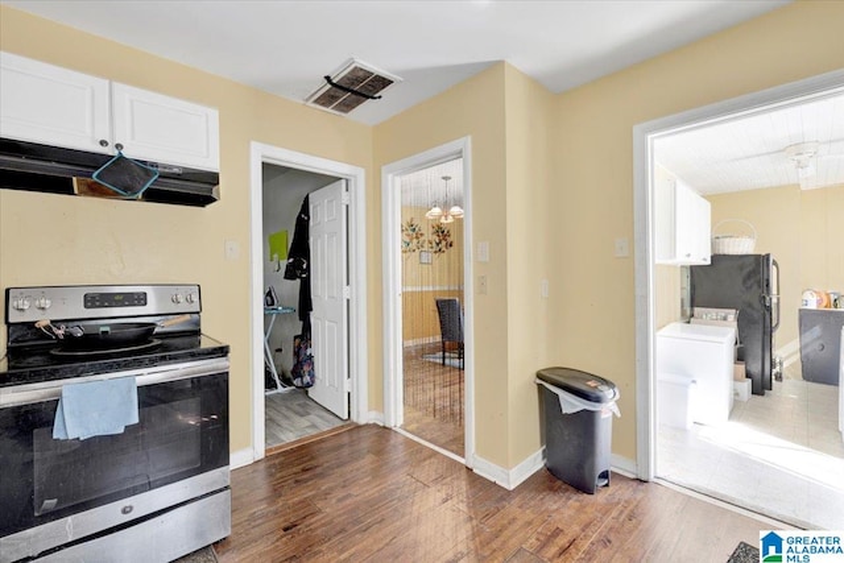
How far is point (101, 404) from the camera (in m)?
1.400
